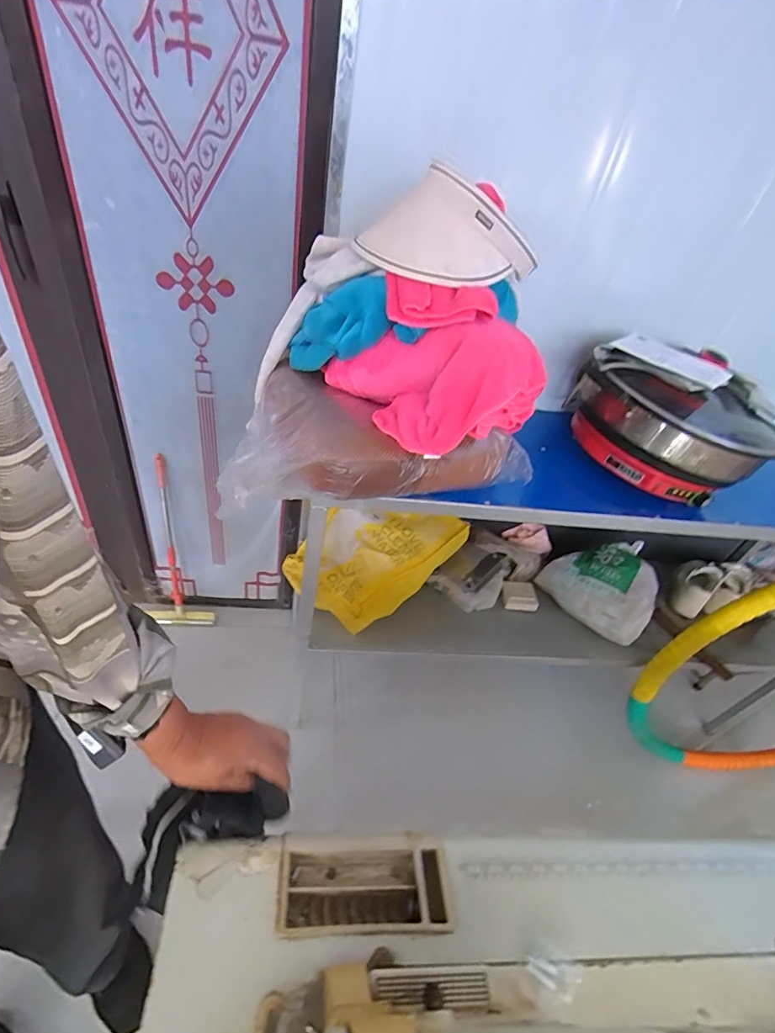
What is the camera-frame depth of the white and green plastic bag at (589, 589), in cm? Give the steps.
Edges: (548, 562), (643, 631)
True size parallel to the image plane: about 32.0 cm
Size in pixels = sqrt((643 - 548)^2 + (631 - 562)^2) = 117 px
Focal length: about 470 px
Distance = focal length * true size / size in pixels = 470 * 32.0 / 117 = 128.5 cm
